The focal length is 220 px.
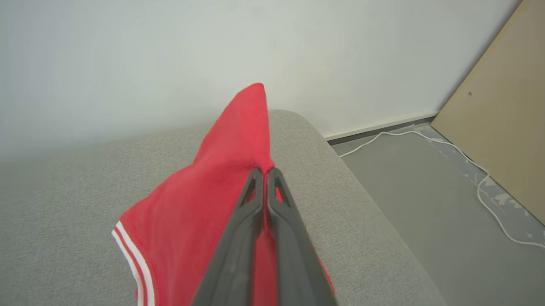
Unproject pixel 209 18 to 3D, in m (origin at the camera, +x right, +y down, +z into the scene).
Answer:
(-0.125, -0.268, 0.422)

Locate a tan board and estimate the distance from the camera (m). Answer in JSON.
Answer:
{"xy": [511, 116], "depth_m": 0.665}

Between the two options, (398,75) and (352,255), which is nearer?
(352,255)

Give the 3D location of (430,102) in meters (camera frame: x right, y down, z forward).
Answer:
(0.683, -0.218, 0.921)

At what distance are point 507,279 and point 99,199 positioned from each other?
0.94m

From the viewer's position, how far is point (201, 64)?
0.48 metres

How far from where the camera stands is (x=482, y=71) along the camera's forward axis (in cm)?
71.8

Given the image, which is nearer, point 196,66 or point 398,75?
point 196,66

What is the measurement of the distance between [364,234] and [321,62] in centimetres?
45.9

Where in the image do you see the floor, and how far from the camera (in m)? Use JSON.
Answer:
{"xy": [423, 200], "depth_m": 0.674}

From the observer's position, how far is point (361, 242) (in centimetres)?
29.4

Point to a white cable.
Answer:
[478, 194]

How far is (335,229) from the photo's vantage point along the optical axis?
0.30 meters

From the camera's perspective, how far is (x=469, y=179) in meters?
0.75

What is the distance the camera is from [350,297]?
0.817 feet

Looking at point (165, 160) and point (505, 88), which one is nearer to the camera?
point (165, 160)

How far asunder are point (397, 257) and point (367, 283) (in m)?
0.06

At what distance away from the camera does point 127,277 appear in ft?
0.77

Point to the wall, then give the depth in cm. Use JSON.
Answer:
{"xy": [167, 46], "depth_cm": 43.1}

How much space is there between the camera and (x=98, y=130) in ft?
1.66

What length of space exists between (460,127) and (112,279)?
112.1 centimetres
